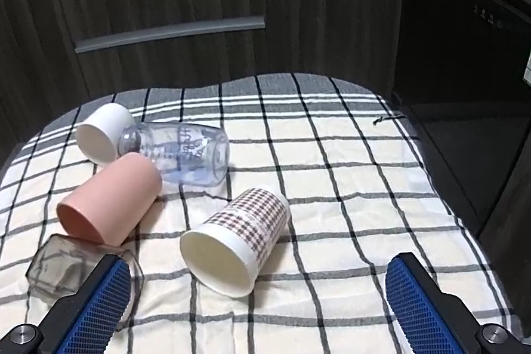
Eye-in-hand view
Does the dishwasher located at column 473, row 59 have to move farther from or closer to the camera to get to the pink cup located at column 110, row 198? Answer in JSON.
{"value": "closer"}

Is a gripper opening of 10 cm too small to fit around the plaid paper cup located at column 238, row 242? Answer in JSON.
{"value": false}

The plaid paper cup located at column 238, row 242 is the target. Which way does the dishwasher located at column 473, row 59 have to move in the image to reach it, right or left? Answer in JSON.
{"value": "left"}

